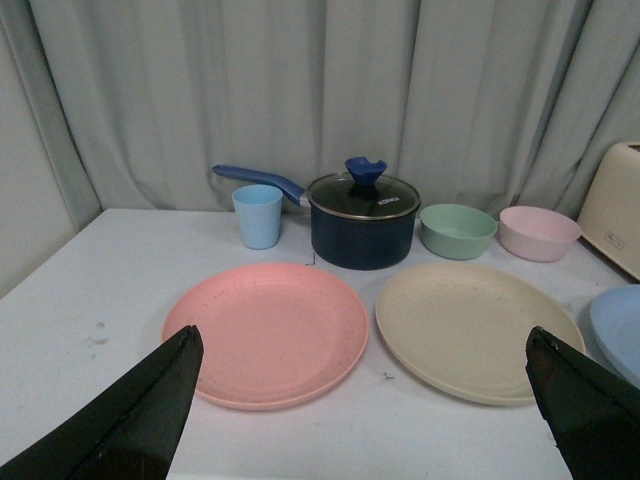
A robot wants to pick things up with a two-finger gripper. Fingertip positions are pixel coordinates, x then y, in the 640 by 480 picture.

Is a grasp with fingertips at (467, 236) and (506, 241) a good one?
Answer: Yes

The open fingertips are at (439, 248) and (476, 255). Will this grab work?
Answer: No

